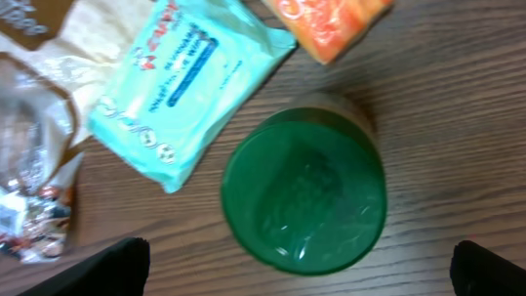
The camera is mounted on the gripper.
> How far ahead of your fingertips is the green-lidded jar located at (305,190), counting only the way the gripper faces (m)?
~0.031 meters
